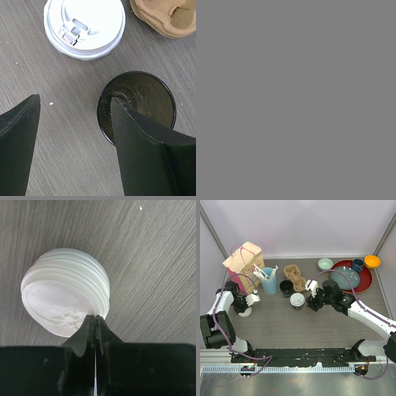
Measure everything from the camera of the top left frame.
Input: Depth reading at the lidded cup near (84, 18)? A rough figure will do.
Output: About 22cm.
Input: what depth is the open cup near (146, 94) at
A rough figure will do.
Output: About 26cm.
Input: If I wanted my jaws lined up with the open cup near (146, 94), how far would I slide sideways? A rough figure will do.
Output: Right by 9cm.
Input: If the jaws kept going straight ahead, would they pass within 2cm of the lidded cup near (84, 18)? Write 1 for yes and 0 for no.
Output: 1
